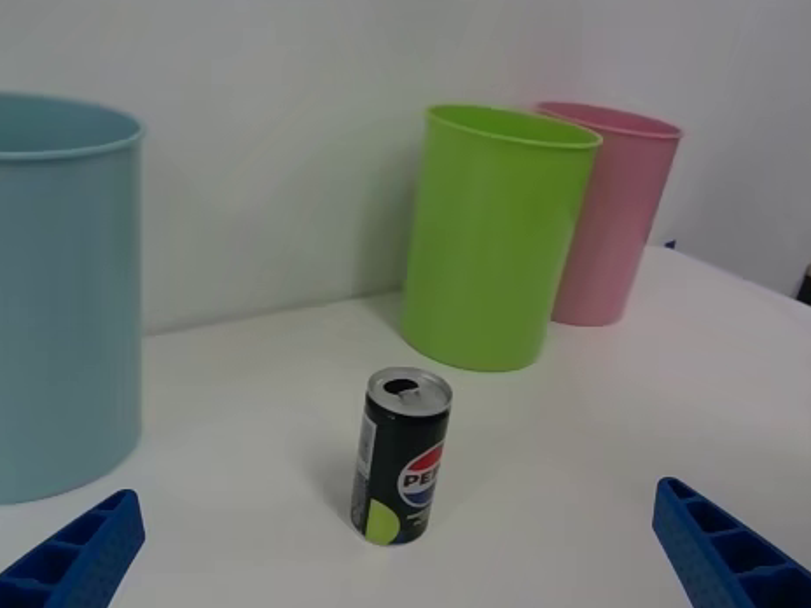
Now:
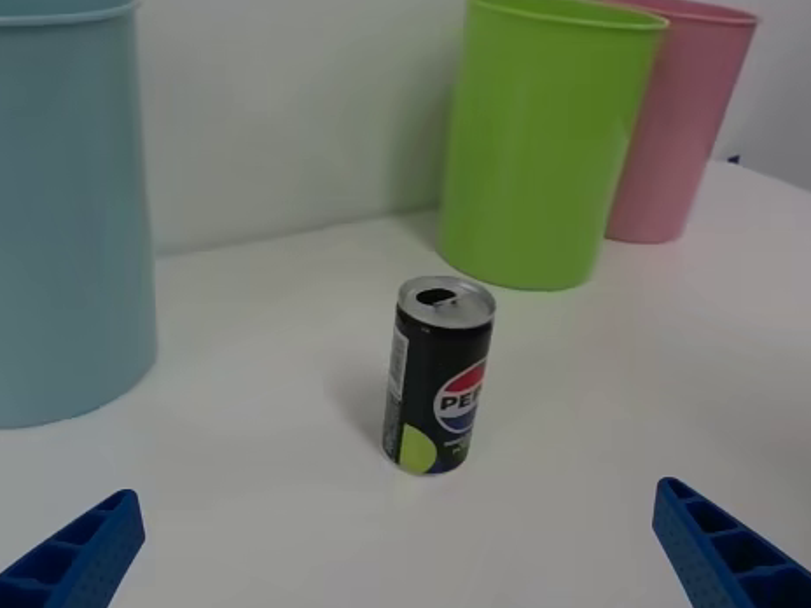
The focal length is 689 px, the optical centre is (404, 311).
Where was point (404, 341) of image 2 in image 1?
[372, 426]
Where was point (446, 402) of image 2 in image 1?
[409, 480]
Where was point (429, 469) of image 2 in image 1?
[393, 540]
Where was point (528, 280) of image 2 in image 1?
[482, 362]
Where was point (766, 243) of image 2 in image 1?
[697, 326]
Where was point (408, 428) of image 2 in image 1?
[374, 503]
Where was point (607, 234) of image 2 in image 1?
[553, 318]
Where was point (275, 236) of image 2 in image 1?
[249, 318]
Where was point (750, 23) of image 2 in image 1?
[675, 137]
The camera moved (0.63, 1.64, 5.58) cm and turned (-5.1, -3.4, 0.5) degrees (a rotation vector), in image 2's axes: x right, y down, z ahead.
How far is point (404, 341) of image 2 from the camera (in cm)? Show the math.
Same point in image 1: (372, 426)
Lens distortion: small
Corrected for the turn = (372, 426) rotated by (5.1, 3.4, -0.5) degrees = (414, 364)
Shift in y = 364 - 341 = 23 px
Pixels from centre = 364 - 311 = 53 px
Depth = (focal length × move down - pixels from centre × move ahead) / shift = (689 × 1.64 - 53 × 5.58) / 23 = (1129.96 - 295.74) / 23 = 834.22 / 23 = 36.3 cm
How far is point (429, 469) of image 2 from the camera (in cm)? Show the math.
Same point in image 1: (393, 540)
Lens distortion: small
Corrected for the turn = (393, 540) rotated by (5.1, 3.4, -0.5) degrees = (435, 474)
Shift in x = 435 - 429 = 6 px, too small to triangulate
Estimated depth ≈ 38.9 cm
